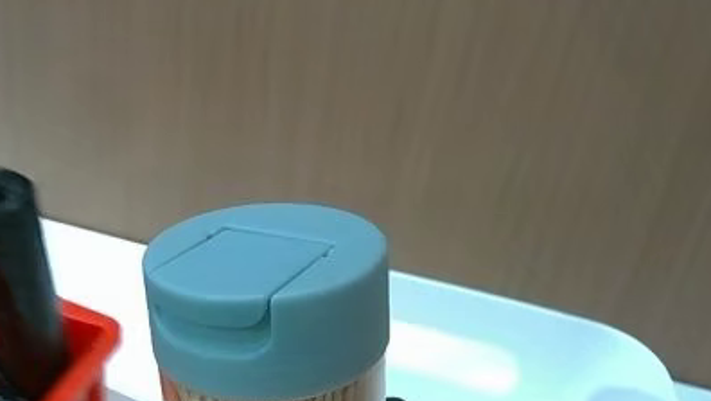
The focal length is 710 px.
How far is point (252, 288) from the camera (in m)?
0.116
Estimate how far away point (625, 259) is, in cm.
48.3
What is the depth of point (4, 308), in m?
0.329
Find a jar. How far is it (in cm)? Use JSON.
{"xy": [266, 294], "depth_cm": 11.4}
